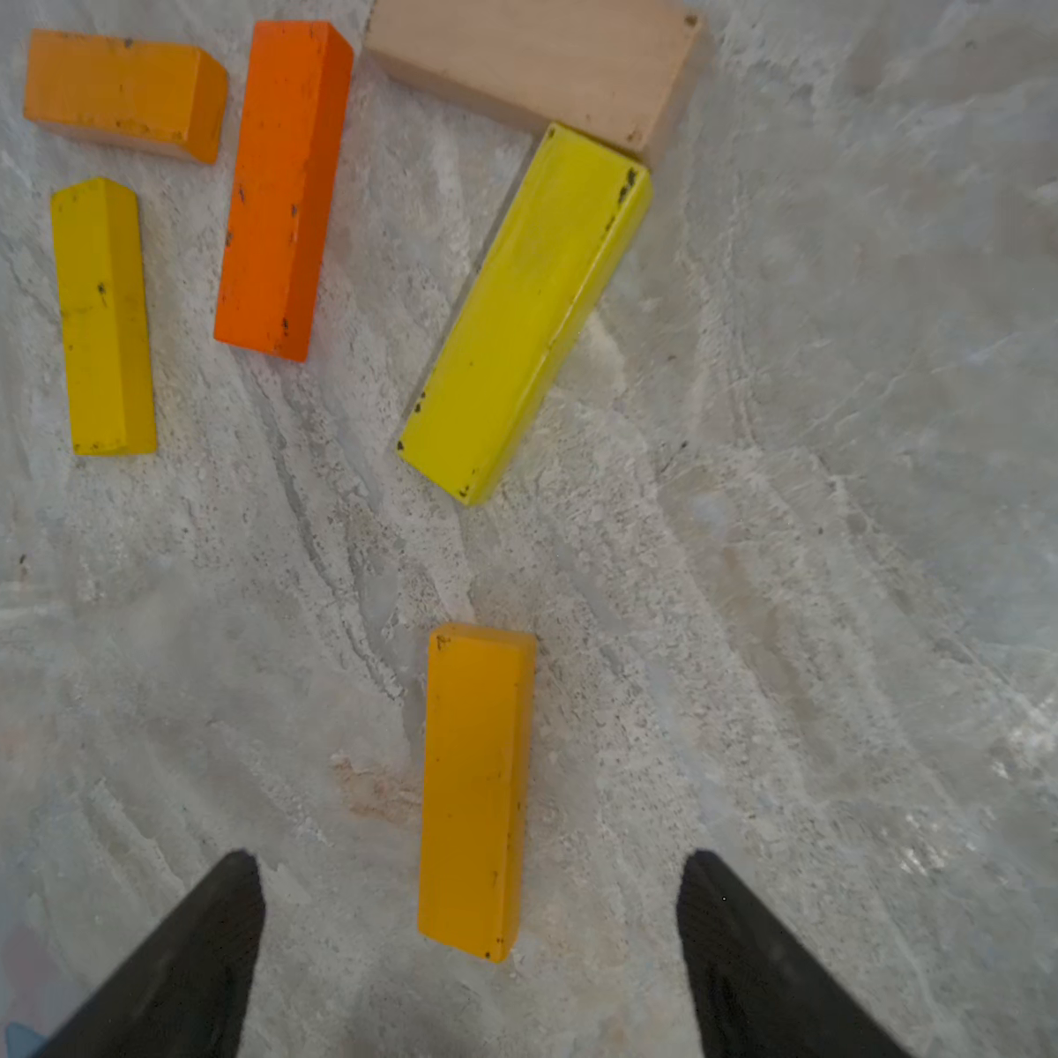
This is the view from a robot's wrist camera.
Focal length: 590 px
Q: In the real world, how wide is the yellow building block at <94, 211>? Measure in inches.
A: 1.2 in
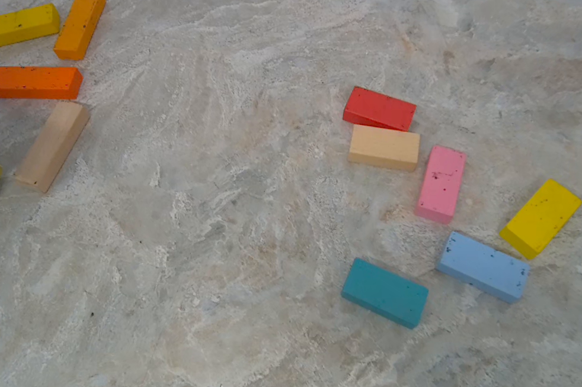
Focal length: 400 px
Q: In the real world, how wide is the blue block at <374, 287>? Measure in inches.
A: 1.2 in
